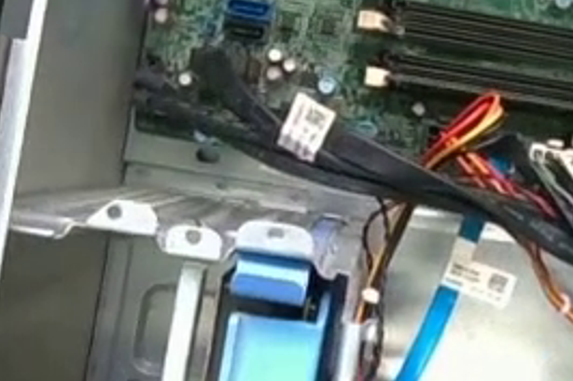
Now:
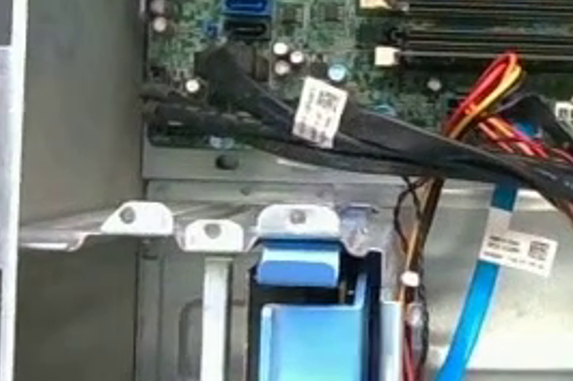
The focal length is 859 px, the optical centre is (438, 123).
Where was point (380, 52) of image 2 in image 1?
[370, 72]
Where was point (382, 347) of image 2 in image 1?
[337, 365]
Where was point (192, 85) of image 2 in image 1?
[185, 77]
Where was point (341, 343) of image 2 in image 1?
[300, 357]
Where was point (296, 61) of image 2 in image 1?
[288, 68]
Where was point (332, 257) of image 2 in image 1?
[302, 276]
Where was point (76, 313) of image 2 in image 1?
[44, 286]
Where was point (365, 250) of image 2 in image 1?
[333, 273]
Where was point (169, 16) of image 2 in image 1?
[171, 8]
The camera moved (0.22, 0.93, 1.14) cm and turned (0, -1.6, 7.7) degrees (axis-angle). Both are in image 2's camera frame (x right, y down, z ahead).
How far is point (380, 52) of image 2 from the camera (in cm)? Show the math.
In image 1: (370, 72)
Lens distortion: small
Without the rotation = (370, 72) rotated by (0, 1.6, -7.7) degrees = (388, 80)
Disparity in y = 80 - 52 = 28 px
Pixels from centre = 80 - 123 = -43 px
Depth = (focal length · move down - pixels from centre · move ahead) / disparity = (859 · 0.93 - (-43) · 1.14) / 28 = (798.87 - (-49.02)) / 28 = 847.89 / 28 = 30.3 cm
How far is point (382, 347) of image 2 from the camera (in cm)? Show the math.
In image 1: (337, 365)
Lens distortion: small
Without the rotation = (337, 365) rotated by (0, 1.6, -7.7) degrees = (394, 374)
Disparity in y = 374 - 347 = 27 px
Pixels from centre = 374 - 123 = 251 px
Depth = (focal length · move down - pixels from centre · move ahead) / disparity = (859 · 0.93 - 251 · 1.14) / 27 = (798.87 - 286.14) / 27 = 512.73 / 27 = 19.0 cm
